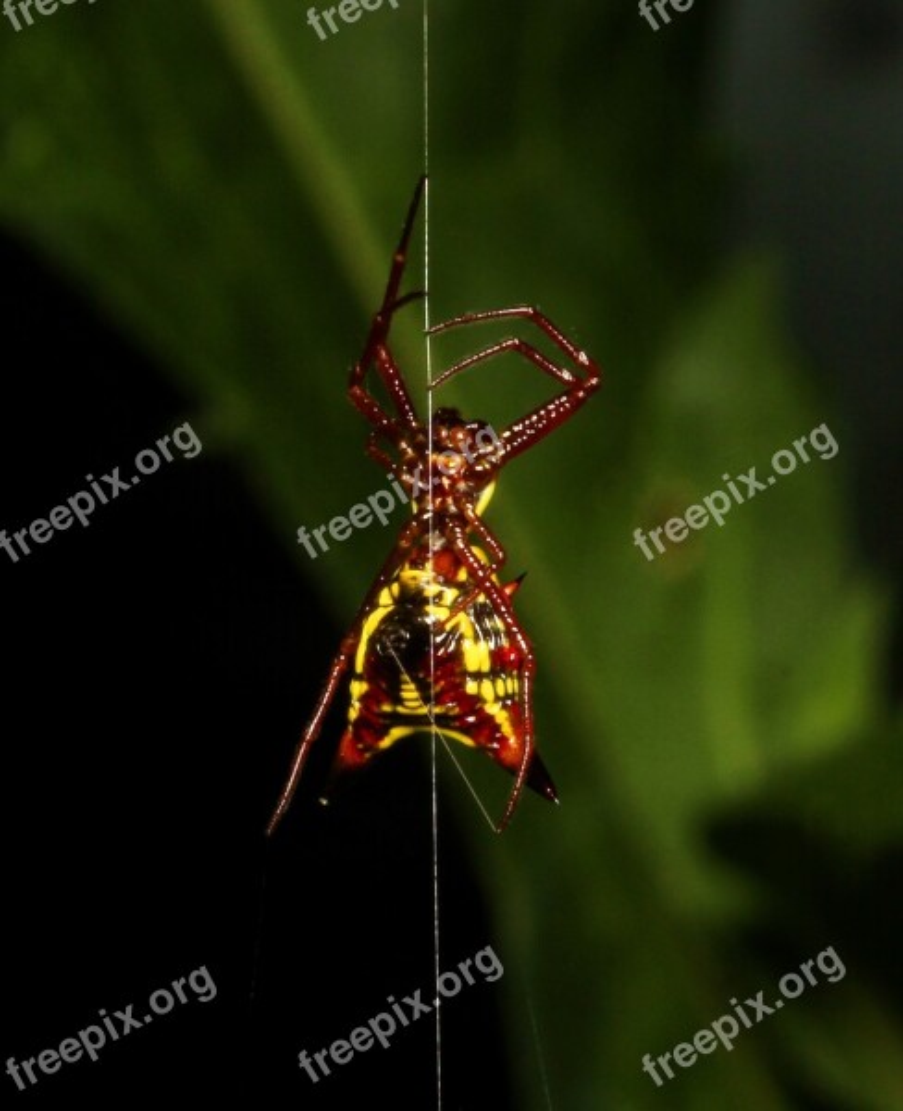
(1) Along the viewing direction, how far away is the spider at [445, 561]?
Solution: Approx. 5.0 centimetres.
(2) How long is the spider at [445, 561], measured along its longest visible side?
Solution: Approx. 1.6 centimetres.
